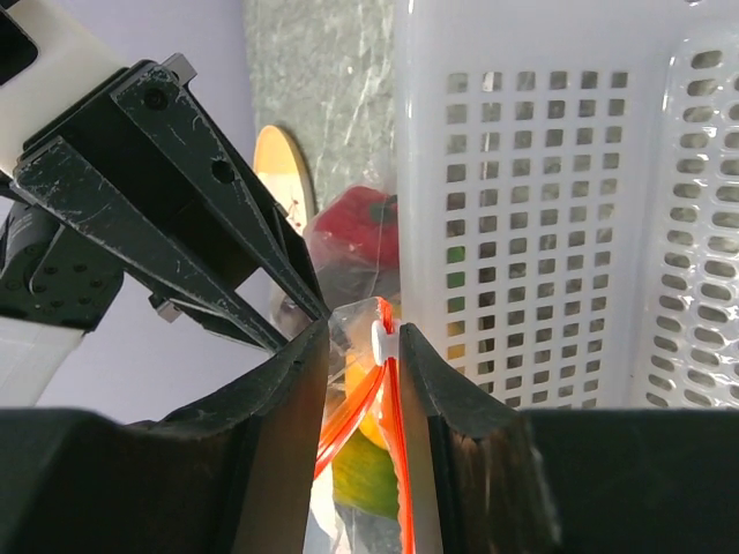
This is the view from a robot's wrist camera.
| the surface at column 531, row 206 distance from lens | 7.1 inches |
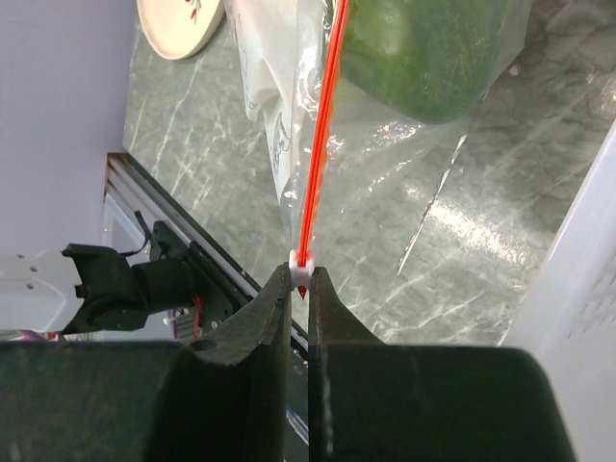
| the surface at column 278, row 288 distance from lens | 4.7 inches |
